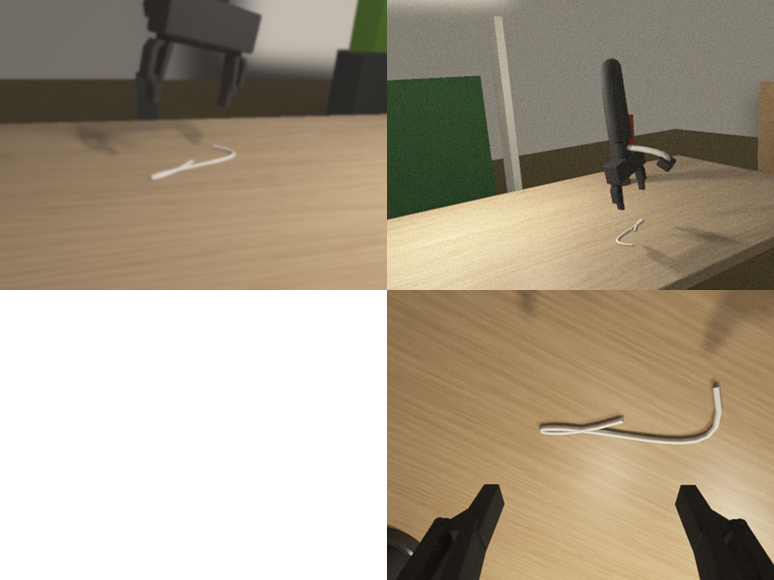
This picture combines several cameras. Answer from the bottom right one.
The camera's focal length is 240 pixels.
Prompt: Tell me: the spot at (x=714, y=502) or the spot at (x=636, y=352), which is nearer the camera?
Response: The spot at (x=636, y=352).

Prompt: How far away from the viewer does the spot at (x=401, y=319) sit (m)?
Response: 0.212 metres.

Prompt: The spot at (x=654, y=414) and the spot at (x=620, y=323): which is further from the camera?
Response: The spot at (x=654, y=414).

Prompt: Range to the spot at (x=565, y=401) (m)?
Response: 0.218 metres.

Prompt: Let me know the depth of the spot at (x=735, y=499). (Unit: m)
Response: 0.233 metres.

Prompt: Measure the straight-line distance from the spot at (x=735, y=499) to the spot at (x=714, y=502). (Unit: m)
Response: 0.019 metres.

